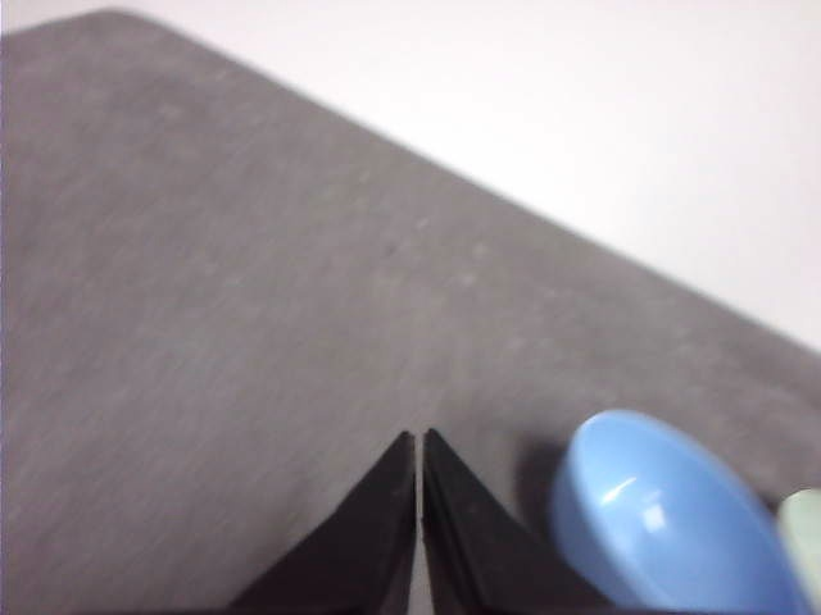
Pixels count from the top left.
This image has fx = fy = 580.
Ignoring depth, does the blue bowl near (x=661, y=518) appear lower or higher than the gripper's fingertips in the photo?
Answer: lower
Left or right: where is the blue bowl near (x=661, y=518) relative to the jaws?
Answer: right
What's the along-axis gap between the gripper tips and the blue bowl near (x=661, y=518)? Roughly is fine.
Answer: 177 mm
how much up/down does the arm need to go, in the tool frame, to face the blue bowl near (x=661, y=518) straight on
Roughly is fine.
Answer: 168 mm down
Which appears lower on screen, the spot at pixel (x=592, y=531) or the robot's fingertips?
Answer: the spot at pixel (x=592, y=531)
